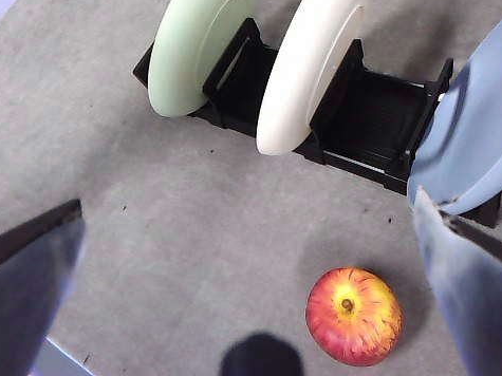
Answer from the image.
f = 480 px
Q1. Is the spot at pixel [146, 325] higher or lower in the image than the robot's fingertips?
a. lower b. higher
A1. a. lower

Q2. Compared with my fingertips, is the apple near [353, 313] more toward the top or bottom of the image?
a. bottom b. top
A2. a. bottom

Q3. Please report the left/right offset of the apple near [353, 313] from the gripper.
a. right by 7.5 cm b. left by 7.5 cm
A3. a. right by 7.5 cm

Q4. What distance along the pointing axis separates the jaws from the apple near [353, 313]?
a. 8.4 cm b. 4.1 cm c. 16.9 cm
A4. c. 16.9 cm

